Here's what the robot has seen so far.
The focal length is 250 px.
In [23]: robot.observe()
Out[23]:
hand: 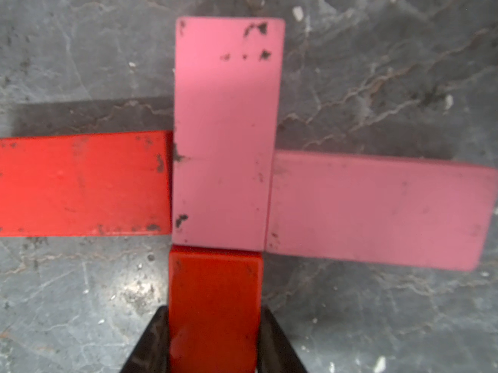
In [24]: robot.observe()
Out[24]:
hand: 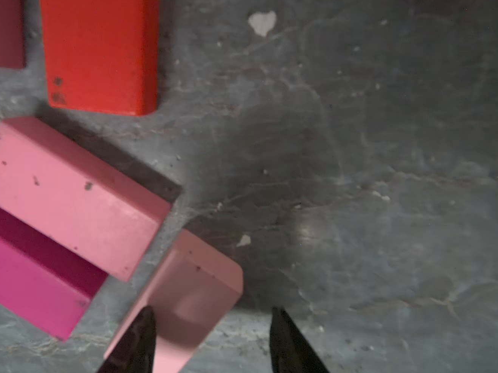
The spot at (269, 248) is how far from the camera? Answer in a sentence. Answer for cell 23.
Relative to the camera, the spot at (269, 248) sits at a depth of 8.0 centimeters.

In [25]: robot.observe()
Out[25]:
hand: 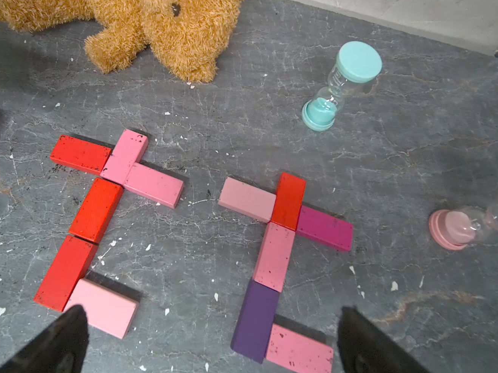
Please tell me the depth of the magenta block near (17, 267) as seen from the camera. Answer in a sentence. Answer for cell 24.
From the lens, the magenta block near (17, 267) is about 9.0 centimeters away.

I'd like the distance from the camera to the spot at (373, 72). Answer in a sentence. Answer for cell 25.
The camera's distance to the spot at (373, 72) comes out to 26.3 centimeters.

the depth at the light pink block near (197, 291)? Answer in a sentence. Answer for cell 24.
The light pink block near (197, 291) lies at roughly 9.6 centimeters from the camera.

